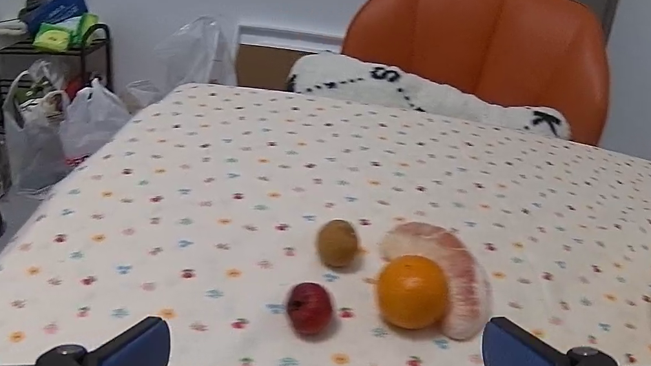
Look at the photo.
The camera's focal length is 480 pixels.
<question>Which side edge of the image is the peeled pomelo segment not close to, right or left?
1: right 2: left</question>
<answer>2</answer>
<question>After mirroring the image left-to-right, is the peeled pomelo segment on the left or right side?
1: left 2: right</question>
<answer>1</answer>
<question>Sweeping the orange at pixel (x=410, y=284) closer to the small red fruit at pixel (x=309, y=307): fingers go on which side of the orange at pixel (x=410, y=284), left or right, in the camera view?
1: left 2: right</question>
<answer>2</answer>
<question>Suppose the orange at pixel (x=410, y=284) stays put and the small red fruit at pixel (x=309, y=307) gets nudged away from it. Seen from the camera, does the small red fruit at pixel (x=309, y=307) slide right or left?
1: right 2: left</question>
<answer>2</answer>
